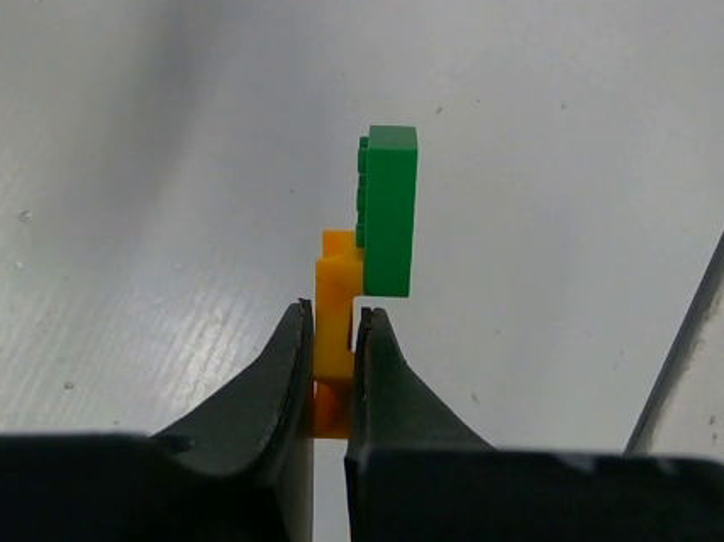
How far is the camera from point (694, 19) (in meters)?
0.335

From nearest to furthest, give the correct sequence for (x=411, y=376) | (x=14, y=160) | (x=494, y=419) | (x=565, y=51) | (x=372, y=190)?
1. (x=411, y=376)
2. (x=372, y=190)
3. (x=14, y=160)
4. (x=565, y=51)
5. (x=494, y=419)

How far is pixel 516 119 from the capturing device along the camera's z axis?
30.2 cm

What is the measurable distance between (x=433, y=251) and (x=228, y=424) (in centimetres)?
22.1

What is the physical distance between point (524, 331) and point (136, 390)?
7.10 inches

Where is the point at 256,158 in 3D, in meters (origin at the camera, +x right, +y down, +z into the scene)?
(-0.041, -0.044, 0.257)

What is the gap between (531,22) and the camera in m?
0.296

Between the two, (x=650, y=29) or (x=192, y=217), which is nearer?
(x=192, y=217)

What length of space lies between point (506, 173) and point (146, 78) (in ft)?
0.530

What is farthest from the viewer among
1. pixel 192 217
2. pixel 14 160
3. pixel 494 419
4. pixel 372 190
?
pixel 494 419

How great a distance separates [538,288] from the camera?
0.324m

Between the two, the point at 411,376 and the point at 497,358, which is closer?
the point at 411,376

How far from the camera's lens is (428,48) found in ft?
0.912

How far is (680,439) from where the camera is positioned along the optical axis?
37.8 centimetres

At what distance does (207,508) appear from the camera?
4.7 cm

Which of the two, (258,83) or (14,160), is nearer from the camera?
(14,160)

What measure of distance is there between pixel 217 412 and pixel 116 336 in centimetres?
17.6

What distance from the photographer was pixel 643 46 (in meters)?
0.325

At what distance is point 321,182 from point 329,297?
142mm

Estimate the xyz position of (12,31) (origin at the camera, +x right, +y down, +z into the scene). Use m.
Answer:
(-0.116, -0.080, 0.217)

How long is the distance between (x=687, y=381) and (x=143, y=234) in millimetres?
303

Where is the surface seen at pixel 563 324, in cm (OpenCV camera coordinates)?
(10.2, 2.7, 33.5)

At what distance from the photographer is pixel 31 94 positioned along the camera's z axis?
0.730 feet
